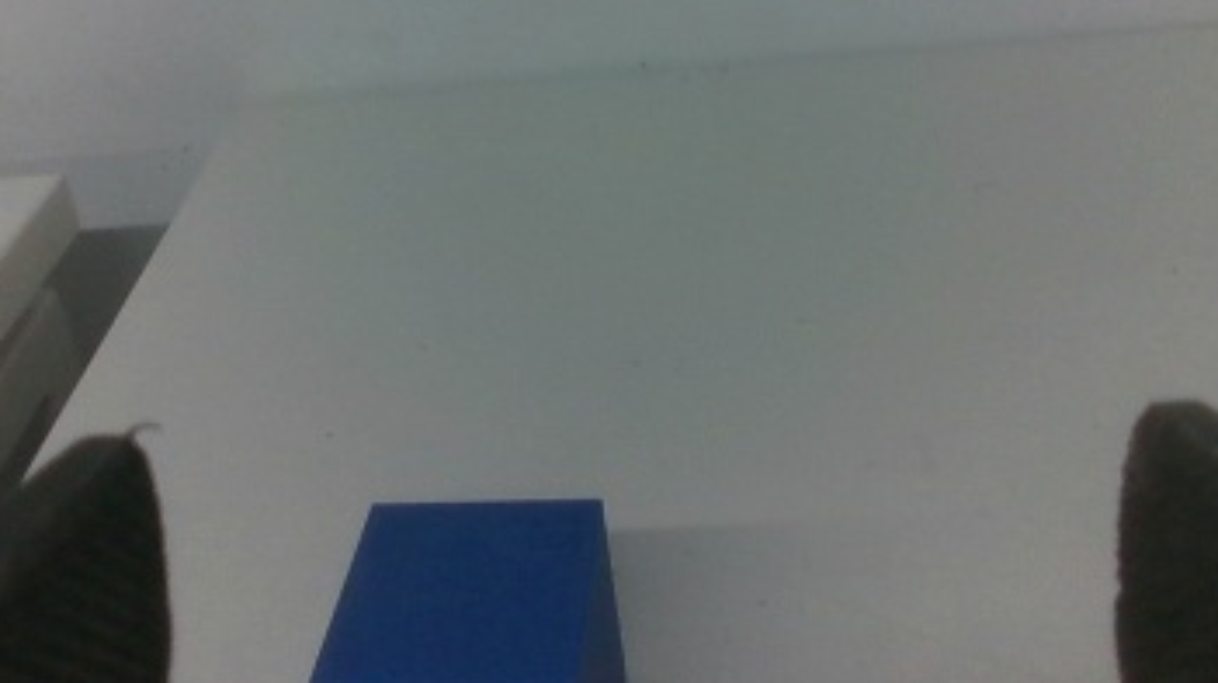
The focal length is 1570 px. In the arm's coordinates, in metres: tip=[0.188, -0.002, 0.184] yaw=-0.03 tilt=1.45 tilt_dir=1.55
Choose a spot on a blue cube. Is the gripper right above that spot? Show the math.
Blue cube: at (470, 653)
Going straight down, the gripper lands: below the picture
Error right in the picture ≈ -0.037 m
Error up in the picture ≈ 0.126 m
Picture right, in the arm's axes = (cos(yaw), sin(yaw)) = (cos(-0.03), sin(-0.03)) = (1.000, -0.030)
Picture up, in the arm's axes = (-sin(yaw), cos(yaw)) = (0.030, 1.000)
Move = error right * picture right + error up * picture up = -0.037 * (1.000, -0.030) + 0.126 * (0.030, 1.000) = (-0.033, 0.127) m
New position = tip + move = (0.188, -0.002) + (-0.033, 0.127) = (0.155, 0.125) m
Length of the move = sqrt((-0.033)^2 + 0.127^2) = 0.131 m
Lined up (within 0.02 m)? 0.131 >= 0.02, so no
